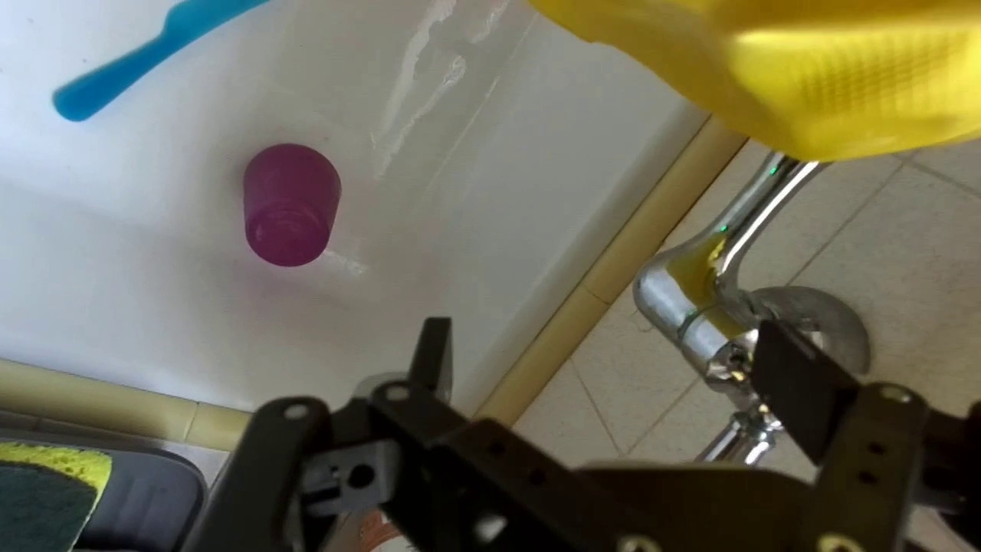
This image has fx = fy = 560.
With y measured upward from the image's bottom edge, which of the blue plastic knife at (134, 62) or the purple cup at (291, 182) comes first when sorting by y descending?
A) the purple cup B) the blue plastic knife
B
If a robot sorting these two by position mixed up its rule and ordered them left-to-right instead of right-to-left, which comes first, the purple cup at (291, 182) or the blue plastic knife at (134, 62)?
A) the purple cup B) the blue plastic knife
B
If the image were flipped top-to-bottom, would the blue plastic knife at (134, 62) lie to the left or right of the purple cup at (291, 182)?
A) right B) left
B
